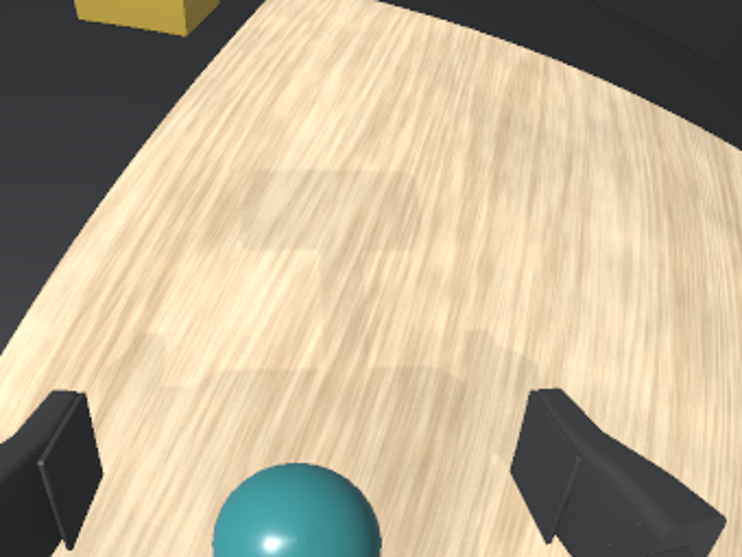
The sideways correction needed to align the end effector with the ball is 3 mm to the left.
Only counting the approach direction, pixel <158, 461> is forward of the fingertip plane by 31 mm.
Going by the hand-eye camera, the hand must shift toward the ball down.
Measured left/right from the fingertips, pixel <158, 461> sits 45 mm to the left.
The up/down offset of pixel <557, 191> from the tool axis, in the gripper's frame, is 37 mm up.
